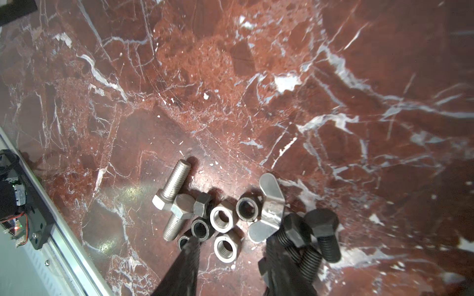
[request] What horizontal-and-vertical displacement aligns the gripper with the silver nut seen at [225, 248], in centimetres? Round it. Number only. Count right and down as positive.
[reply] [-1, 7]
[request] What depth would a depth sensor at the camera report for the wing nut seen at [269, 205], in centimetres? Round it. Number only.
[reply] 14
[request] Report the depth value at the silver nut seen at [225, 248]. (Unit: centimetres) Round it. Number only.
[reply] 16
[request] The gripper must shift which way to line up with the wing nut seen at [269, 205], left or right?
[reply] right
